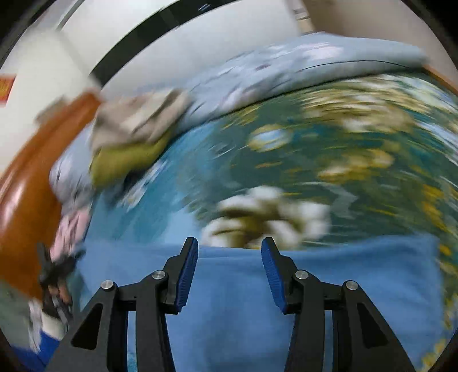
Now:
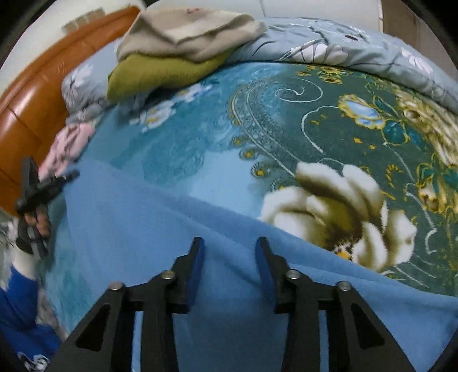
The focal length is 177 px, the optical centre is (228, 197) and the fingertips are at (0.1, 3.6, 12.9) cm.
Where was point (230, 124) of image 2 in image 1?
[180, 189]
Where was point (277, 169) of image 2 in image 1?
[211, 210]
